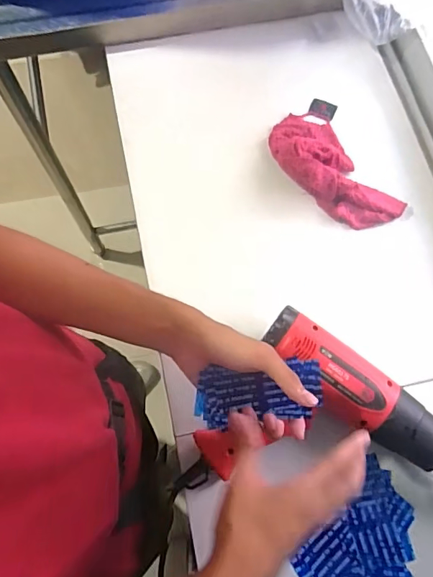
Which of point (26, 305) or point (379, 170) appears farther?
point (379, 170)

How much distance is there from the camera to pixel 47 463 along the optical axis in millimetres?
316

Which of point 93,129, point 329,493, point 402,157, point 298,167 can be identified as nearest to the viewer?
point 329,493

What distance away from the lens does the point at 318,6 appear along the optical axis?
2.350 ft

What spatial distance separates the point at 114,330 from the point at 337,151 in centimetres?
40.5

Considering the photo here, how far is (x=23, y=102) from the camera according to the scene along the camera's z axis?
0.795 m

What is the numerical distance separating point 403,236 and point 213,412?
1.201 feet

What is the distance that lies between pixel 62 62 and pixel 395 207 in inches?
61.38

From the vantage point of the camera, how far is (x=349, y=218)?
61.5 cm

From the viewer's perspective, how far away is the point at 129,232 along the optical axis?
1337mm

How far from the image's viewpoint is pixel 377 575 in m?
0.491

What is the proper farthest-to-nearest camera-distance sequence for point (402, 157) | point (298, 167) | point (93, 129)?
point (93, 129), point (402, 157), point (298, 167)

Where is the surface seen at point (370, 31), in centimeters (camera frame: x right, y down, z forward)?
(22.6, -38.3, 66.4)

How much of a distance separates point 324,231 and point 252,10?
37.9 cm

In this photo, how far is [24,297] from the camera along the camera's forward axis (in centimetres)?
39.4

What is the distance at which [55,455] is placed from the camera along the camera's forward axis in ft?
1.065

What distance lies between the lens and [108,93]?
1742mm

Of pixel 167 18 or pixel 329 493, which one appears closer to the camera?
pixel 329 493

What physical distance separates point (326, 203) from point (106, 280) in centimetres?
34.4

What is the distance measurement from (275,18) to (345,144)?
0.810 feet

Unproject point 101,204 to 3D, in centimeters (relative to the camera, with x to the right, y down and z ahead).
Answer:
(-40.3, -29.9, 156.4)

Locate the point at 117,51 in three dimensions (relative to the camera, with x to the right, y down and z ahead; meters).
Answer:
(-0.156, -0.375, 0.699)
